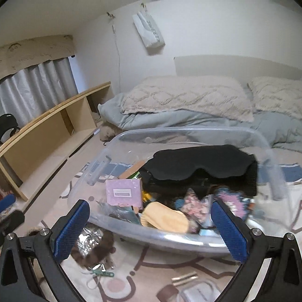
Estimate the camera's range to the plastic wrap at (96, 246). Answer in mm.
282

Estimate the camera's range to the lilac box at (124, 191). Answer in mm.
301

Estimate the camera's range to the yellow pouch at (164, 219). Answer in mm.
208

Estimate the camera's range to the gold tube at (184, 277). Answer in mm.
203

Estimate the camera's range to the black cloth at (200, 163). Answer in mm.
276

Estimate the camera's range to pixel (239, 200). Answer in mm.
199

